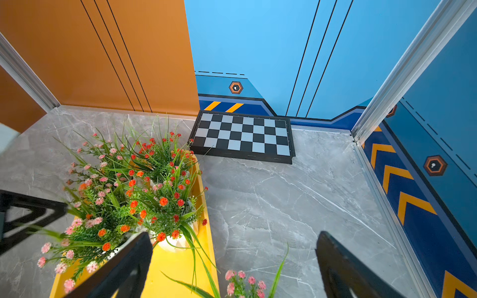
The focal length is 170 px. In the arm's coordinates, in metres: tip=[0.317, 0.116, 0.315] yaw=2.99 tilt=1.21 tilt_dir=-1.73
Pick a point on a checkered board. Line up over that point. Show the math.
Checkered board: pixel (236, 135)
Going straight down, the gripper lands at: (234, 290)
Gap right in the picture ~ 0.006 m
Gap up in the picture ~ 0.347 m
Picture right, in the arm's axes = (cos(yaw), sin(yaw)) = (cos(2.99), sin(2.99)) = (-0.989, 0.151)
Picture up, in the arm's axes = (-sin(yaw), cos(yaw)) = (-0.151, -0.989)
Move = gap right * picture right + gap up * picture up = 0.006 * (-0.989, 0.151) + 0.347 * (-0.151, -0.989) = (-0.058, -0.342) m
Target = tip + move = (0.317, 0.116) + (-0.058, -0.342) = (0.259, -0.226) m
Length of the move = sqrt((-0.058)**2 + (-0.342)**2) = 0.347 m
Lined up before moving (within 0.02 m)? 0.347 >= 0.02, so no
